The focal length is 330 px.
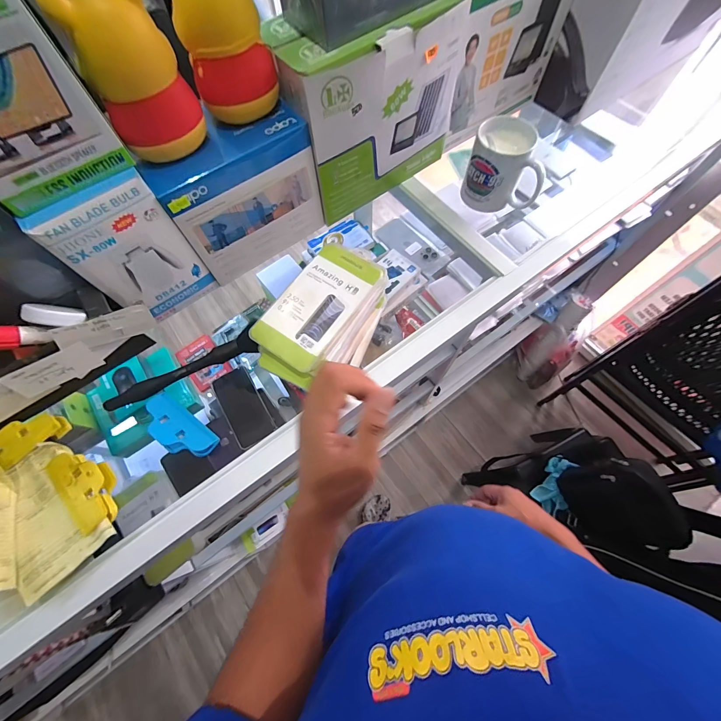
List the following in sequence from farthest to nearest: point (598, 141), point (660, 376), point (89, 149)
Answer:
1. point (660, 376)
2. point (598, 141)
3. point (89, 149)

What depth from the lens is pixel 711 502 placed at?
1196mm

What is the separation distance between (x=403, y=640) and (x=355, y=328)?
30.0 centimetres

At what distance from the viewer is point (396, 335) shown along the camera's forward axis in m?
0.698

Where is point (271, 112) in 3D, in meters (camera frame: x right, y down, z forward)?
(-0.103, -0.284, 0.373)

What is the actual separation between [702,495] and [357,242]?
5.189 feet

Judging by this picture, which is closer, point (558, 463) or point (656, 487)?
point (656, 487)

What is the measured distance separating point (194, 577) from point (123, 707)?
22.63 inches

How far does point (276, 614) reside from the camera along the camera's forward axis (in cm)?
28.2

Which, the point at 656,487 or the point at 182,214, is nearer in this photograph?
the point at 182,214

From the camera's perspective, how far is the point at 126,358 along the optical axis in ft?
1.398

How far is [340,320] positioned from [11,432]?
411 mm

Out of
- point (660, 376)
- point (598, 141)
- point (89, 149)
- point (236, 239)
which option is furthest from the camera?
point (660, 376)

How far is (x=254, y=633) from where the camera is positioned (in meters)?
0.283

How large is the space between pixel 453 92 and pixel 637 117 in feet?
2.203

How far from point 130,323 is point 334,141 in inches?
12.95

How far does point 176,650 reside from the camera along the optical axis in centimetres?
113.0

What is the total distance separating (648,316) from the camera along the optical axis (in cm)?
118.0

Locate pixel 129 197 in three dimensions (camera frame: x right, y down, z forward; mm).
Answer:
(-226, -160, 318)

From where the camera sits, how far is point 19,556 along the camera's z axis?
332 mm

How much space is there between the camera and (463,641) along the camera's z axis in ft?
0.555

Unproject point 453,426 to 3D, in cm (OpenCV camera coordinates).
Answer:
(39.8, 28.3, 139.9)

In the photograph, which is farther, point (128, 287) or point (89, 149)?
point (128, 287)
